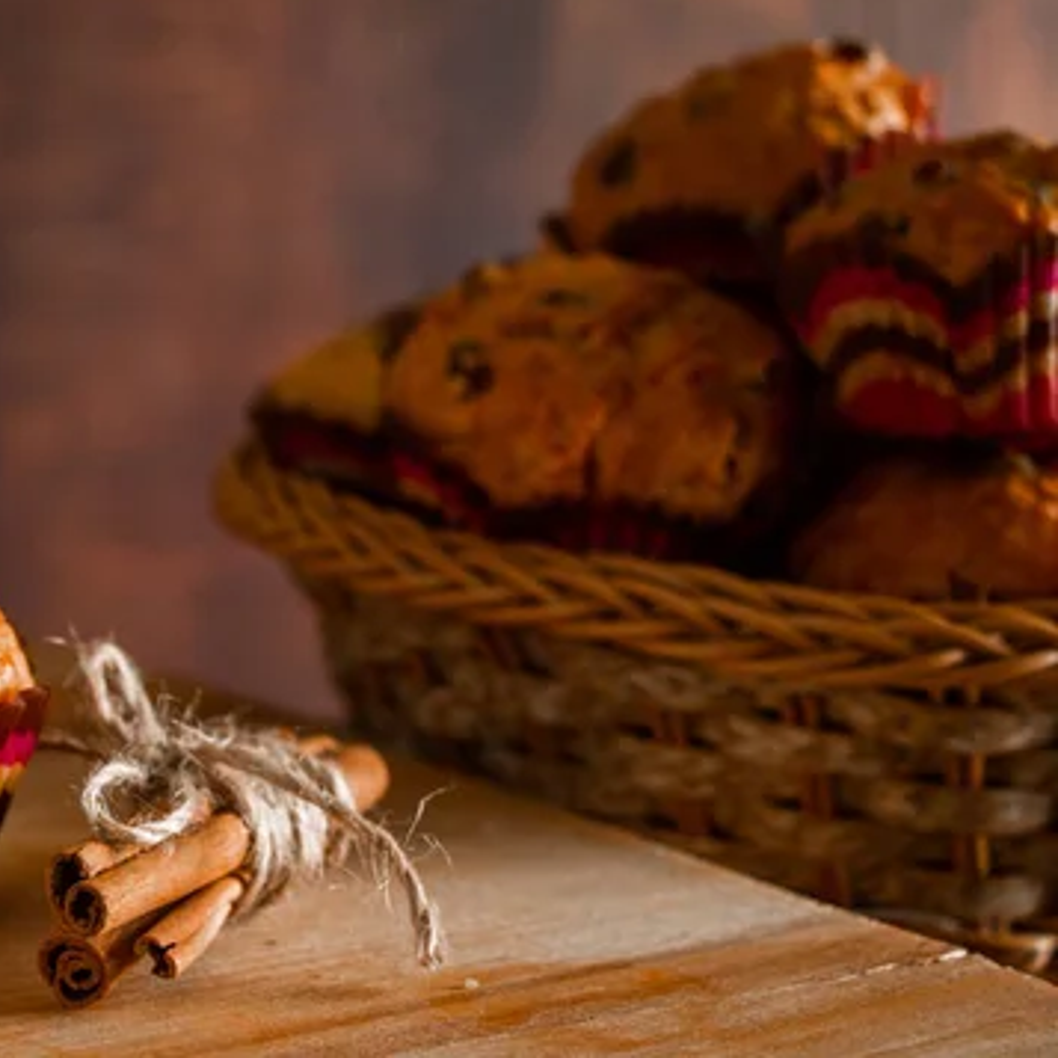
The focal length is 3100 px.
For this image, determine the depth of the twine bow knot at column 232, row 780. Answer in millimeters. About 444 mm.
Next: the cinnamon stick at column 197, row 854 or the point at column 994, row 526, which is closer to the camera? The cinnamon stick at column 197, row 854.
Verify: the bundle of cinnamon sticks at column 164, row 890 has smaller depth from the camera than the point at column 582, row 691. Yes.
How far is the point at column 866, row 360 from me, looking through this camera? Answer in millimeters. About 504 mm.
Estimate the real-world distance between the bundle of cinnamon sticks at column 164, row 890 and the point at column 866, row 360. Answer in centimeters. About 16 cm.
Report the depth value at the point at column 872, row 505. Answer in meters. About 0.51 m.
